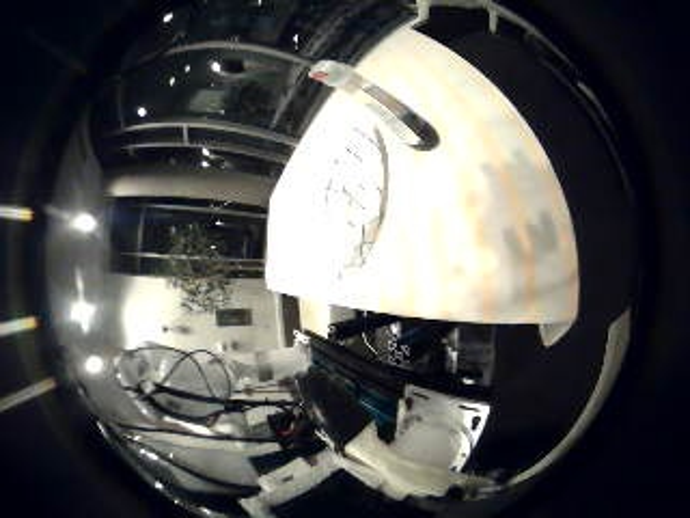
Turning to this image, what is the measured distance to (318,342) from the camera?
452 mm

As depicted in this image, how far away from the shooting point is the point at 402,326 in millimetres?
654

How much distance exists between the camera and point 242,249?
3.306m

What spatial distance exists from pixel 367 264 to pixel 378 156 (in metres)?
0.258

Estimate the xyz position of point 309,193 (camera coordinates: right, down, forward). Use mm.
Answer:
(-145, -276, 720)

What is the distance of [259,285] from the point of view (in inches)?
121.88

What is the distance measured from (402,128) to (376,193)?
15.3 centimetres

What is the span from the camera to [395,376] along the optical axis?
0.792 ft

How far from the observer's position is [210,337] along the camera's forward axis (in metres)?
2.314

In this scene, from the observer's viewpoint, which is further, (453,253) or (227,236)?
(227,236)

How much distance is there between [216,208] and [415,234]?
3.713 meters

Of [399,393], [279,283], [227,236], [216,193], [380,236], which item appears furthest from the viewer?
[227,236]

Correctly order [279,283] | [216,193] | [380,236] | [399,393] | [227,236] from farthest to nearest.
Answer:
[227,236], [216,193], [279,283], [380,236], [399,393]

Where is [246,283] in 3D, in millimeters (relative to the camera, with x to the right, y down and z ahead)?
(-1856, 589, 2962)

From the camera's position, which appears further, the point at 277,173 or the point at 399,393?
the point at 277,173

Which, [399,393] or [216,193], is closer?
[399,393]

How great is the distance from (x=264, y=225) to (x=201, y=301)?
224.2cm

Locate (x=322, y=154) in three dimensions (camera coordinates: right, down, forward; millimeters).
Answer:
(-82, -430, 647)

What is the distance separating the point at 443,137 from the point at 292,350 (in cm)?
70.5

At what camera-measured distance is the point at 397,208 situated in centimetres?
32.2

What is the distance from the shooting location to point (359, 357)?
0.334 metres

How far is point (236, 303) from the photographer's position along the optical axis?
2.749 meters

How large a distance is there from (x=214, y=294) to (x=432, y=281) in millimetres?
2618
